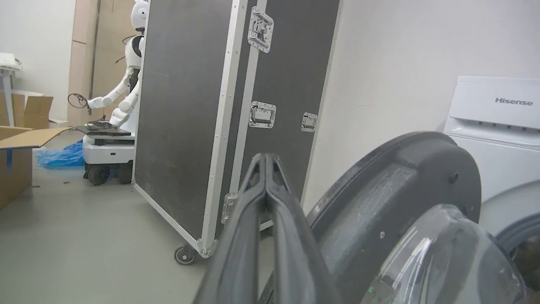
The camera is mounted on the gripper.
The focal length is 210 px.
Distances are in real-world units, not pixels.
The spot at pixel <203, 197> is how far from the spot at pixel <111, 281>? Approximately 51.5 centimetres.
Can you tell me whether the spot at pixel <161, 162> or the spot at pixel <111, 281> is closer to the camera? The spot at pixel <111, 281>.
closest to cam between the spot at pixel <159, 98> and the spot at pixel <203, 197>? The spot at pixel <203, 197>.
